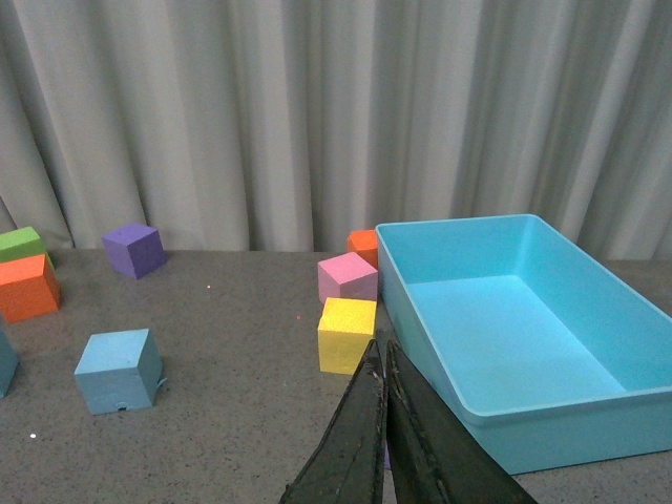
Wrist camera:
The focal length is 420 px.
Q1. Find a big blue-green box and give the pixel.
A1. [505, 315]

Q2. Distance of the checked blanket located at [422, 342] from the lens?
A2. This photo doesn't show any checked blanket.

